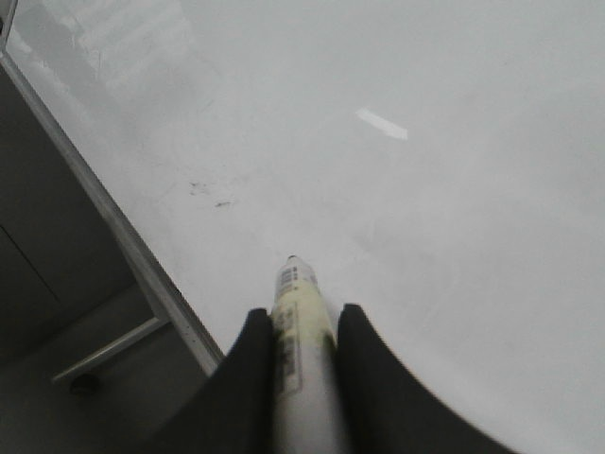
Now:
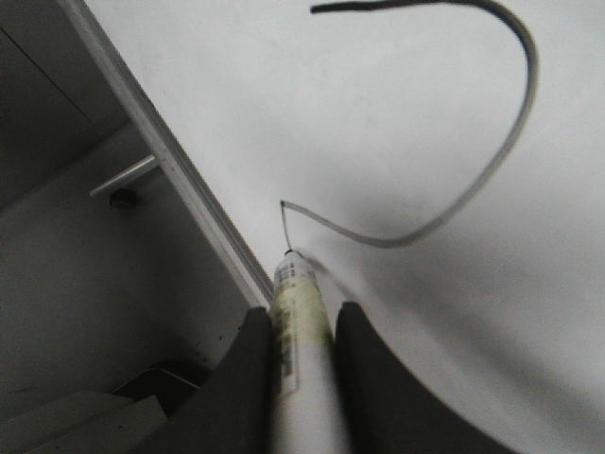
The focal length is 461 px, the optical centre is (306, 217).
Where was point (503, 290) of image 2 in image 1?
hidden
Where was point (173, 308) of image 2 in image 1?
out of view
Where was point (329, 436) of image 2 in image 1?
moved
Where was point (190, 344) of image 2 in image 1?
out of view
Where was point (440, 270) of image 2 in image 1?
hidden
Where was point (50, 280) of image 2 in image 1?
out of view
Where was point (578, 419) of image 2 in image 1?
out of view
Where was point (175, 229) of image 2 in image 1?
[135, 417]
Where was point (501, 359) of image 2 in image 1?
out of view
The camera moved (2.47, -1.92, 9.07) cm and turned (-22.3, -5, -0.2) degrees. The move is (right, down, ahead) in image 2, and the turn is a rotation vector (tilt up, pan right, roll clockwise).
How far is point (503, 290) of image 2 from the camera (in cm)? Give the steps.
Same point in image 1: hidden, so can't triangulate
Depth ≈ 12.9 cm
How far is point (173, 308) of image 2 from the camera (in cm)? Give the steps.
Same point in image 1: out of view, so can't triangulate
Depth ≈ 115.9 cm
